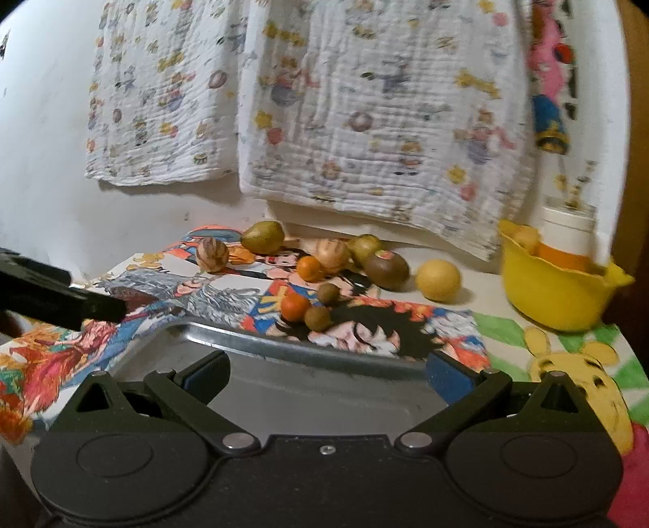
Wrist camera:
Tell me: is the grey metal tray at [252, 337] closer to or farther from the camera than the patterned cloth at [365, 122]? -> Closer.
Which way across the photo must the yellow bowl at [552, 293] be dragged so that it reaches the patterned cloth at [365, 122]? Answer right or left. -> Left.
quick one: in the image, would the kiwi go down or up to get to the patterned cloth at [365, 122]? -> Up.
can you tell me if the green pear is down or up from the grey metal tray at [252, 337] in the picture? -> Up.
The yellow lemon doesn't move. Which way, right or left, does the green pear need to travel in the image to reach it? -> Right.
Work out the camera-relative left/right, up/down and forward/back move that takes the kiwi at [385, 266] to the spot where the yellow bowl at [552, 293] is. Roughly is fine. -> 0.19m right, 0.03m down and 0.10m back.
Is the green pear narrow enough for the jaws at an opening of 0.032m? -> No.
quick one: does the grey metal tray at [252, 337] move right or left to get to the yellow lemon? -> Right.
